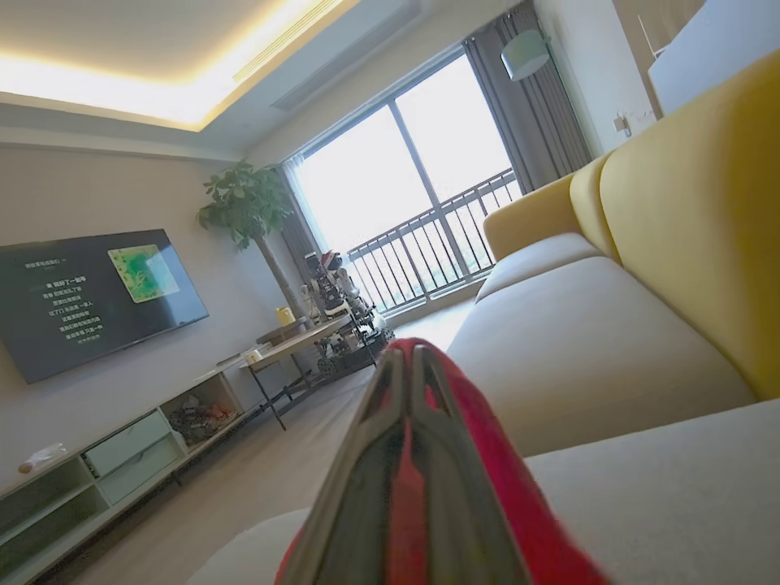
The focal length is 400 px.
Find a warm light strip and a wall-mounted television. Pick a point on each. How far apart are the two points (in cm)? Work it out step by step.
Warm light strip: at (45, 71), depth ≈ 231.3 cm
Wall-mounted television: at (82, 296), depth ≈ 232.6 cm
Difference in the image plane ≈ 140.0 cm
Depth difference = 232.6 − 231.3 = 1.3 cm
Straight-line distance = √(difference in the image plane² + depth difference²) = √(140.0² + 1.3²) = 140.0 cm
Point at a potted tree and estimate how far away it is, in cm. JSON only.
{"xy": [245, 203], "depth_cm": 353.7}
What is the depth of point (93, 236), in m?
2.51
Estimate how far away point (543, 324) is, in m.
0.94
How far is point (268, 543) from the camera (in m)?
0.54
